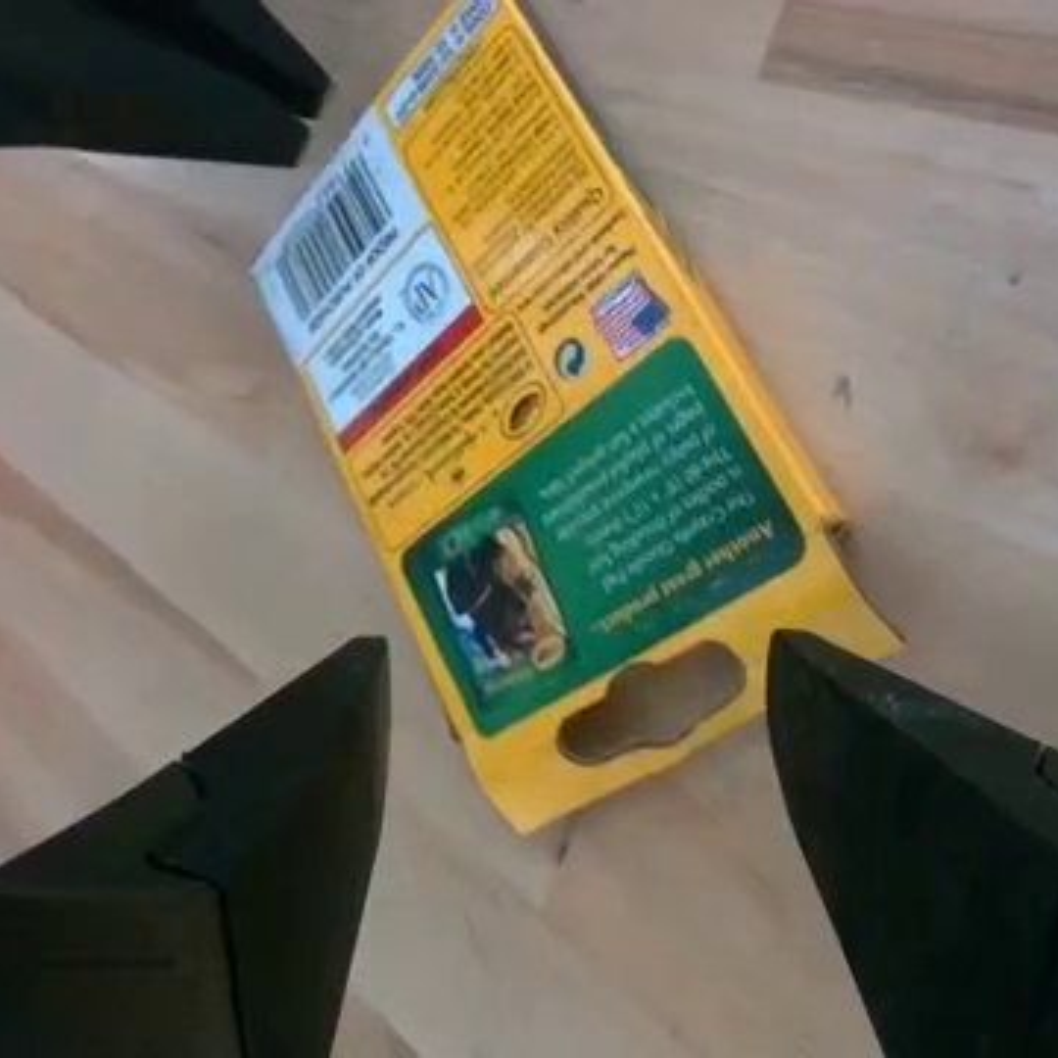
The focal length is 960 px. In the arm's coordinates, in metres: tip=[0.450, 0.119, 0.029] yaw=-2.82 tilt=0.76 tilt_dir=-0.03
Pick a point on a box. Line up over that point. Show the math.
Box: pixel (601, 509)
Where the gripper would land: (697, 650)
Offset right in the image ≈ -0.015 m
Offset up in the image ≈ 0.017 m
Image right, in the arm's axes = (cos(yaw), sin(yaw)) = (cos(-2.82), sin(-2.82)) = (-0.949, -0.316)
Image up, in the arm's axes = (-sin(yaw), cos(yaw)) = (0.316, -0.949)
Move = offset right · image right + offset up · image up = -0.015 · (-0.949, -0.316) + 0.017 · (0.316, -0.949) = (0.020, -0.011) m
Target = tip + move = (0.450, 0.119) + (0.020, -0.011) = (0.470, 0.108) m
Distance to move = √(0.020² + (-0.011)²) = 0.023 m
Lined up before moving (within 0.02 m)? 0.023 ≥ 0.02, so no
